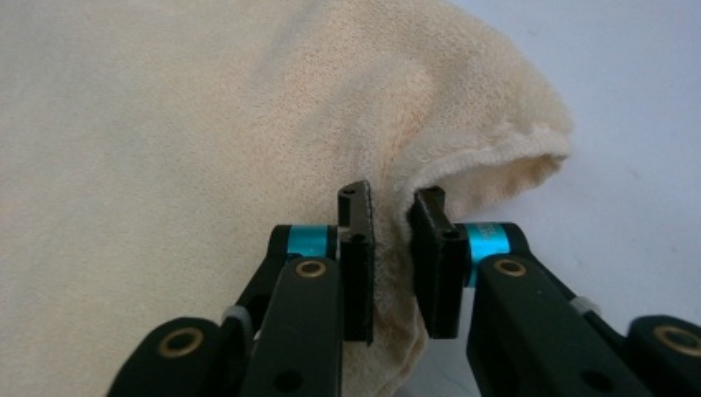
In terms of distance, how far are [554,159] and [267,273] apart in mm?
76

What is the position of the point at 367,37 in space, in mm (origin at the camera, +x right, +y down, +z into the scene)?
(6, -52, 117)

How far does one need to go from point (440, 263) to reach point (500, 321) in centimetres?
1.5

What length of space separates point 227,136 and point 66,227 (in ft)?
0.237

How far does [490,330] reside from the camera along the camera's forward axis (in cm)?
6.5

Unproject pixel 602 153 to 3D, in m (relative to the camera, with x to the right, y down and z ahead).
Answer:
(0.077, -0.014, 0.109)

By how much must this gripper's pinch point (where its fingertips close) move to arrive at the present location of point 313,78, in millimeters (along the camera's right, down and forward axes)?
(-21, -46, 7)

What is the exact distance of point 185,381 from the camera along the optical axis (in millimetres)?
49

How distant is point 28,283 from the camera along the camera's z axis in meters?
0.125

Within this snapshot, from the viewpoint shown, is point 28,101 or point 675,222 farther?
point 28,101

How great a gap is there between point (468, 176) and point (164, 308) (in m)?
0.088

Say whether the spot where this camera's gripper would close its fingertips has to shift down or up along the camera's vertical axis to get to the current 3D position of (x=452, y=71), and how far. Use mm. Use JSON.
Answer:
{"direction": "up", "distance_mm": 42}

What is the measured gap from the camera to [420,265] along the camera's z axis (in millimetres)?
81

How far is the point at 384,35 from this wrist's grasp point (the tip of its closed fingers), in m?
0.058

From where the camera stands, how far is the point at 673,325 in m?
0.055

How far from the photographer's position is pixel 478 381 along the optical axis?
0.230 ft

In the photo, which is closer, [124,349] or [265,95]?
[124,349]

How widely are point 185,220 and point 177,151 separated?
0.096 feet

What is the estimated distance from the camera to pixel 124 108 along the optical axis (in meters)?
0.145

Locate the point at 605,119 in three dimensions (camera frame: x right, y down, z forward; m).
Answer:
(0.081, -0.025, 0.113)

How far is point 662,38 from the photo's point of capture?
12.1cm

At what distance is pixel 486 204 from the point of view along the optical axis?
0.304 feet

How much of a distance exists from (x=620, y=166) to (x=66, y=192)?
0.193 metres

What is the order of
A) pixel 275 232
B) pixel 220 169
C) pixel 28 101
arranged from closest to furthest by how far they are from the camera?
pixel 275 232 < pixel 220 169 < pixel 28 101

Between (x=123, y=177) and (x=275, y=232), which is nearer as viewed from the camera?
(x=275, y=232)

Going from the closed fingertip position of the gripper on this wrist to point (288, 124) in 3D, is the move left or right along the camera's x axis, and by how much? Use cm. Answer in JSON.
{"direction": "left", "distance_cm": 2.8}

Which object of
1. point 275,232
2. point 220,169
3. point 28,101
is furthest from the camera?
point 28,101
